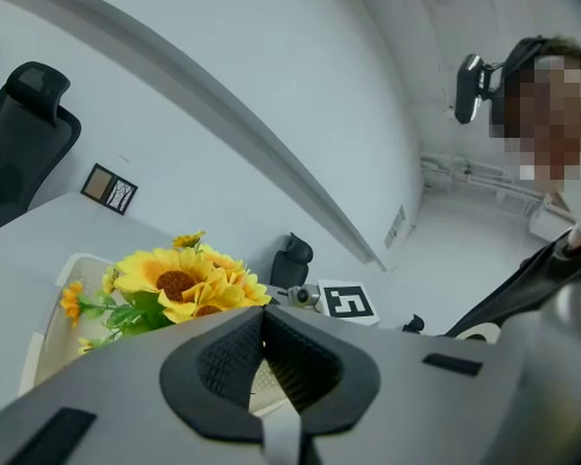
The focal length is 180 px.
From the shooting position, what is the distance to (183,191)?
2.520 feet

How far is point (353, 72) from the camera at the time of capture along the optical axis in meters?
1.003

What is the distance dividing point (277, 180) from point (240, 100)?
0.521 metres

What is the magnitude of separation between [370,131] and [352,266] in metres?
1.489

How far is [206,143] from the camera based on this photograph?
0.752 meters

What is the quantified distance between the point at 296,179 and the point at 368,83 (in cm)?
99.7

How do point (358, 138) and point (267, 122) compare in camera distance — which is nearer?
point (267, 122)

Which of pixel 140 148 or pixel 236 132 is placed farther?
pixel 236 132

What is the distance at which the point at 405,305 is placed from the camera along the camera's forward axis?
2348 millimetres

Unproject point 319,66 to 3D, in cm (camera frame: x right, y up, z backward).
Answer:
(19.9, 95.5, -82.4)

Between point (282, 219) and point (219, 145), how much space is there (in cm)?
62.2

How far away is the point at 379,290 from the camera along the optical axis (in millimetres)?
2653

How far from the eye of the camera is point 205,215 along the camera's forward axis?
88.2cm

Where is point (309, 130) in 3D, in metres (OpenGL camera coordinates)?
(0.119, 0.572, -0.934)

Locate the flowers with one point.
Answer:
[175, 281]

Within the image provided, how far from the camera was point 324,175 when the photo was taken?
3.676 ft

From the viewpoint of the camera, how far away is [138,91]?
0.471 m

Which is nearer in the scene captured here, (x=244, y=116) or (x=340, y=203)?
(x=244, y=116)
